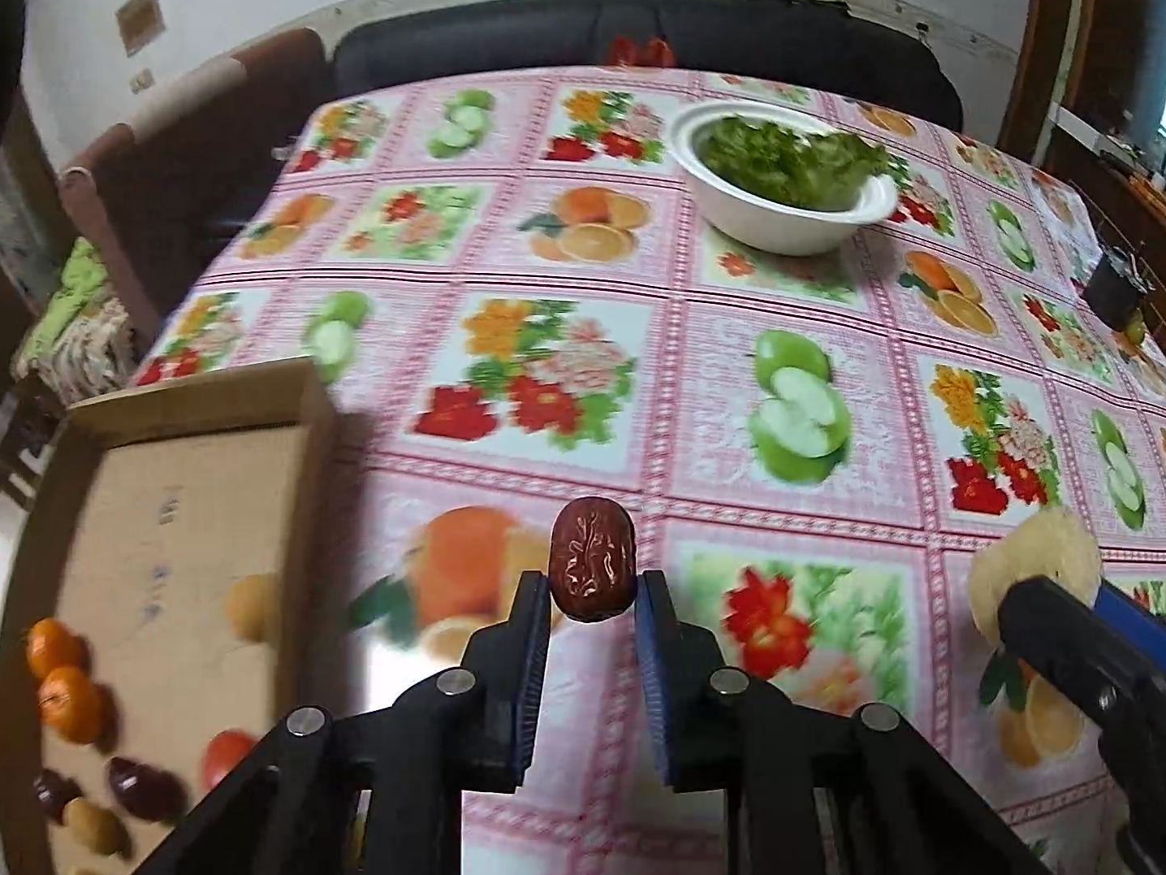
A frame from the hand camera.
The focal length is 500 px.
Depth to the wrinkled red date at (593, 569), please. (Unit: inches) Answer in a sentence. The distance between the lens and the wrinkled red date at (593, 569) is 4.7 inches.
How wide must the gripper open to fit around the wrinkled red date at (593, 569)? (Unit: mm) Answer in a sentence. The real-world width of the wrinkled red date at (593, 569) is close to 22 millimetres.
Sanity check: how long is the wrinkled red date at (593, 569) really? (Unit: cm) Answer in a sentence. At full length, the wrinkled red date at (593, 569) measures close to 3.3 centimetres.
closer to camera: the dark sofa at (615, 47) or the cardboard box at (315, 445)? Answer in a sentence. When the dark sofa at (615, 47) and the cardboard box at (315, 445) are compared by distance to the camera, the closer is the cardboard box.
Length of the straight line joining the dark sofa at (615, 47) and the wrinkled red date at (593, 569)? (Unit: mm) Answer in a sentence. Measured in 3D, the distance from the dark sofa at (615, 47) to the wrinkled red date at (593, 569) is 1312 millimetres.
